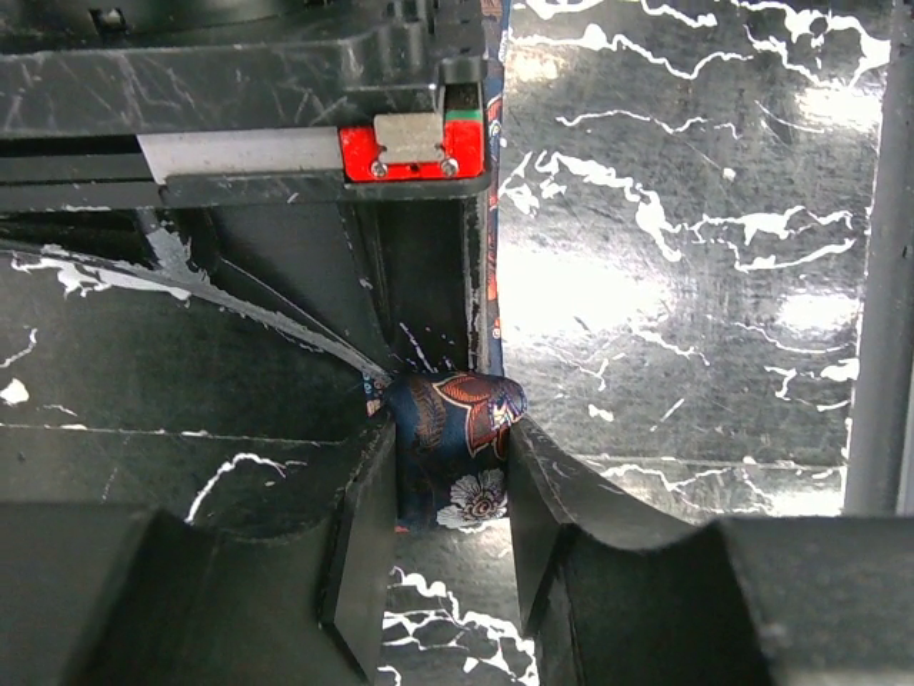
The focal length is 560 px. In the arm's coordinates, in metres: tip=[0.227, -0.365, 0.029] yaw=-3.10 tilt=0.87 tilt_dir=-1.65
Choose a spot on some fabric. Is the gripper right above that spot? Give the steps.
Fabric: at (454, 415)
Spot straight below the gripper: (451, 420)
Offset right in the image ≈ -0.003 m
Offset up in the image ≈ 0.004 m
Image right, in the arm's axes = (cos(yaw), sin(yaw)) = (cos(-3.10), sin(-3.10)) = (-0.999, -0.042)
Image up, in the arm's axes = (-sin(yaw), cos(yaw)) = (0.042, -0.999)
Move = offset right * image right + offset up * image up = -0.003 * (-0.999, -0.042) + 0.004 * (0.042, -0.999) = (0.003, -0.004) m
Target = tip + move = (0.227, -0.365) + (0.003, -0.004) = (0.230, -0.369) m
Distance to move = sqrt(0.003^2 + (-0.004)^2) = 0.005 m
Lined up (within 0.02 m)? 0.005 < 0.02, so yes
